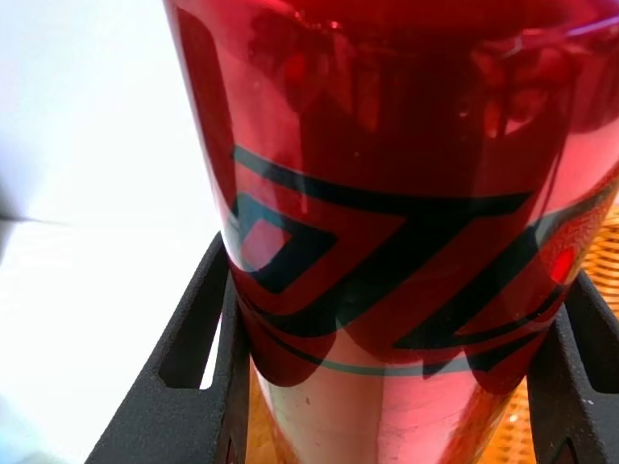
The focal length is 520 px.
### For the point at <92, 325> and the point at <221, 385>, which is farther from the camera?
the point at <92, 325>

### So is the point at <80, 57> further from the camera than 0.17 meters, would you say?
yes

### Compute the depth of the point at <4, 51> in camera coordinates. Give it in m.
0.291 meters

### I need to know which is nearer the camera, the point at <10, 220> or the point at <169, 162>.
the point at <169, 162>

